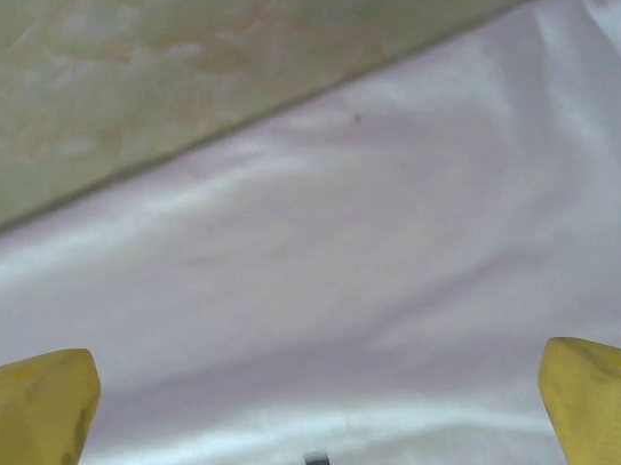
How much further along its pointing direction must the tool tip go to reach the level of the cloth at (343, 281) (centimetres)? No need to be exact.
~9 cm

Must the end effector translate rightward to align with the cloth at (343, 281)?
yep

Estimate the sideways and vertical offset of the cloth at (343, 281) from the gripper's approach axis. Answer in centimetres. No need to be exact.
1 cm right, 4 cm down

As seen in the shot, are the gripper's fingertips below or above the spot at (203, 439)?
above

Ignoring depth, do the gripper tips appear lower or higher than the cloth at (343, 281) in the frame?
lower

